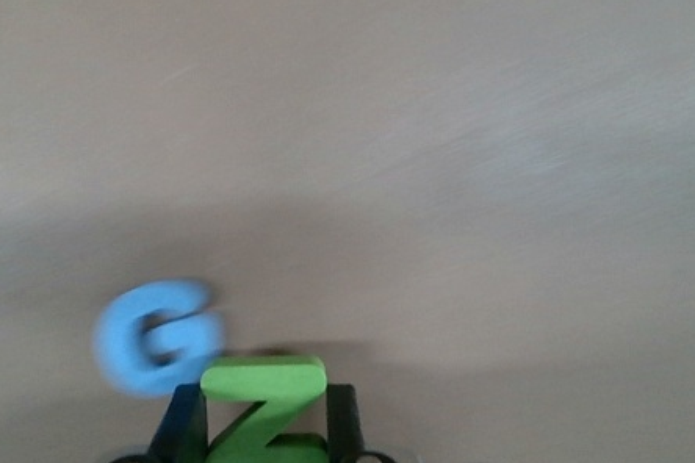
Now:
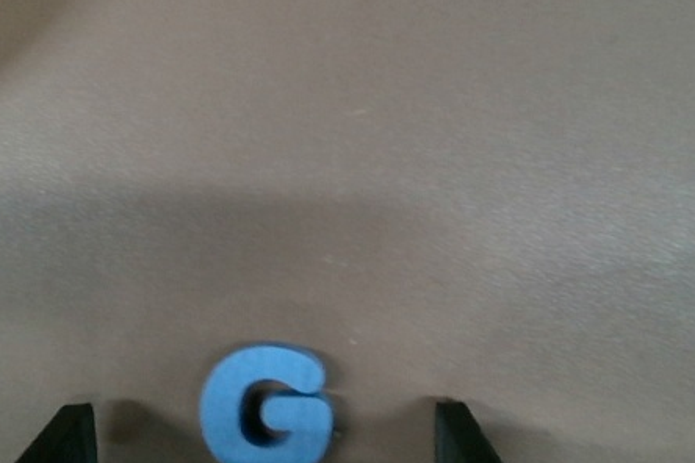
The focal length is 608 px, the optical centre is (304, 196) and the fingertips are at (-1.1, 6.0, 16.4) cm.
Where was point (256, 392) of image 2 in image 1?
[147, 323]
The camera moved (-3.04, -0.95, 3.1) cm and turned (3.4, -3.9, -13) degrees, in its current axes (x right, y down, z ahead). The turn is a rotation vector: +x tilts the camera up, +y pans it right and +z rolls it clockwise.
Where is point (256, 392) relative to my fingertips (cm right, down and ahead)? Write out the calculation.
In image 1: (147, 323)
Lens distortion: small
Corrected for the turn = (147, 323) rotated by (-3.4, 3.9, 13) degrees = (160, 324)
Disparity in x = 160 − 256 = -96 px
Pixels from centre = 160 − 304 = -144 px
Depth = (focal length × move right − pixels from centre × move ahead) / disparity = (608 × (-3.04) − (-144) × 3.1) / (-96) = (-1848.32 − (-446.4)) / (-96) = -1401.92 / (-96) = 14.6 cm
Right of the camera = (x − centre x) × depth / focal length = (256 − 304) × 14.6 / 608 = -1.2 cm
Down from the camera = (y − centre y) × depth / focal length = (392 − 196) × 14.6 / 608 = 4.7 cm
Offset = (right, down, depth) − fingertips = (-1.2, 4.7, 14.6) − (-1.1, 6.0, 16.4) = (-0.1, -1.3, -1.8) cm
Between the fingers? maybe
